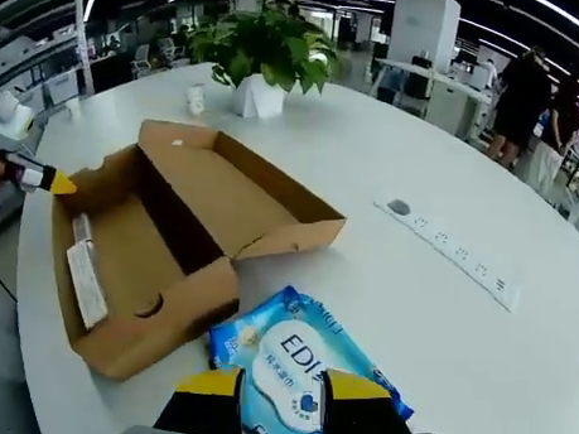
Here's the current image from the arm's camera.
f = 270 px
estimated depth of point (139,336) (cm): 17.5
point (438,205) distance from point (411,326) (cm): 27.6
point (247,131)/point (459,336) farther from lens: point (247,131)
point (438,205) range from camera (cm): 44.9
